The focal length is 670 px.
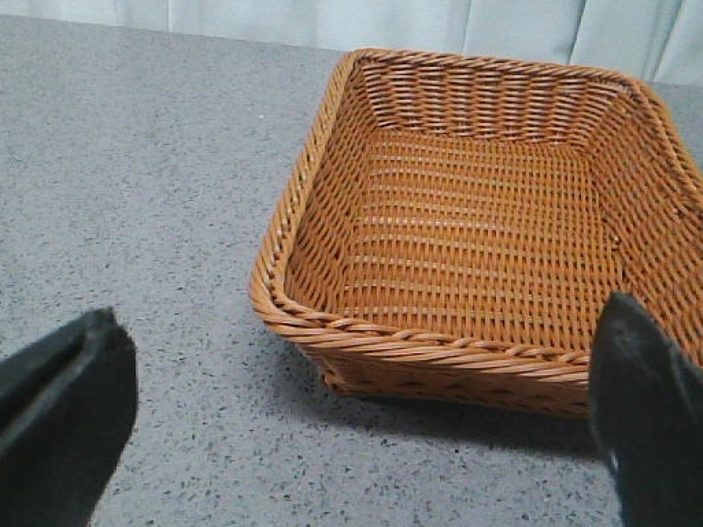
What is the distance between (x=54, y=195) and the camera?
46.0 centimetres

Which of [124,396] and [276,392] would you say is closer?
[124,396]

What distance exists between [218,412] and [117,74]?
1.367 ft

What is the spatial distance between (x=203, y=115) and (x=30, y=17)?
303 mm

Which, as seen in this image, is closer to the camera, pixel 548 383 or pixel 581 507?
pixel 548 383

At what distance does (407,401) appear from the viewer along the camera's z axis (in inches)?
13.08

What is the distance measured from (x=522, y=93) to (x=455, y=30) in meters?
0.20

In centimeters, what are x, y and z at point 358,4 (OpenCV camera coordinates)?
(0.7, -27.0, 68.7)

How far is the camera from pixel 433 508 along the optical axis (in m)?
0.29

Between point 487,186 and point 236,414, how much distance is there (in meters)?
0.25

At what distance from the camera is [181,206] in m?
0.46

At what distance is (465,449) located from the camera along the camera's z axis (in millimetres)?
313

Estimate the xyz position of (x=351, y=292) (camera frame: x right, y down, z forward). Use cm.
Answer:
(0.0, 1.6, 38.0)

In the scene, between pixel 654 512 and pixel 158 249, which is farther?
pixel 158 249

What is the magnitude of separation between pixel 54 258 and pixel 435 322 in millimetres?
227

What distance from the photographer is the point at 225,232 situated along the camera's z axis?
437 millimetres

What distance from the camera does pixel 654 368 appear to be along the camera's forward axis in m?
0.09

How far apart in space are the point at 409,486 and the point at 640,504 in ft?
0.71

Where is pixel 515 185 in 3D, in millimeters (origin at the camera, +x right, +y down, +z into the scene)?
(120, -57, 483)

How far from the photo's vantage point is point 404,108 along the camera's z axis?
0.54 metres

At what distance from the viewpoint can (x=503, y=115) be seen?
532mm

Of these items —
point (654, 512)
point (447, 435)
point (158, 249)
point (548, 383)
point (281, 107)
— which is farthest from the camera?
point (281, 107)

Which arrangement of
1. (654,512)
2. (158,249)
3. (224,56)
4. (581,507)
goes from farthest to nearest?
(224,56), (158,249), (581,507), (654,512)
